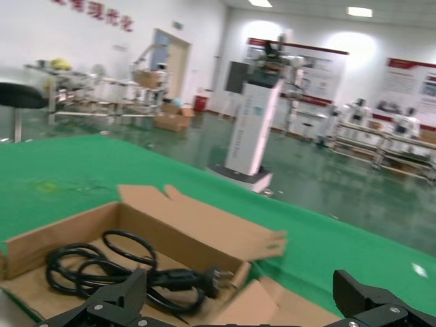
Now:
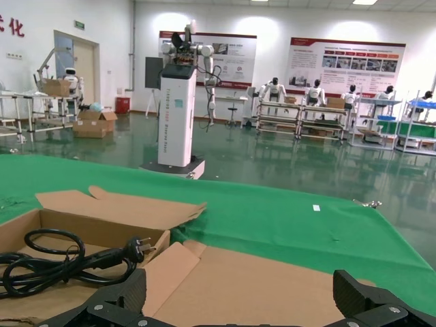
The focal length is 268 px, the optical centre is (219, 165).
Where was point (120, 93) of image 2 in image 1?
[200, 92]
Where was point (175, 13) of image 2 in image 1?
[267, 22]
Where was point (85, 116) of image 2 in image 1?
[166, 108]
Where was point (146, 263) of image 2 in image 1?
[223, 304]
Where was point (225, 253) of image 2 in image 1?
[307, 306]
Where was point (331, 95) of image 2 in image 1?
[425, 127]
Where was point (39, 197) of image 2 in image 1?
[121, 189]
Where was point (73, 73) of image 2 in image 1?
[164, 68]
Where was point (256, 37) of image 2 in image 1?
[348, 53]
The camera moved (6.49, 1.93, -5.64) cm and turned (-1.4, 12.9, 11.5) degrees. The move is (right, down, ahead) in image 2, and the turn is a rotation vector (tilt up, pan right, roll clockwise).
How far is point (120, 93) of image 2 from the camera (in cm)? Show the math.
Same point in image 1: (200, 92)
Lens distortion: small
Without the rotation = (200, 92) rotated by (1.4, -12.9, -11.5) degrees = (121, 93)
Parallax in x = 121 - 120 = 1 px, too small to triangulate
Depth by eye ~ 687.3 cm
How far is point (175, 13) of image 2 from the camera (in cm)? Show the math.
Same point in image 1: (267, 22)
Lens distortion: small
Without the rotation = (267, 22) rotated by (1.4, -12.9, -11.5) degrees = (176, 13)
Parallax in x = 176 - 175 = 1 px, too small to triangulate
Depth by eye ~ 639.6 cm
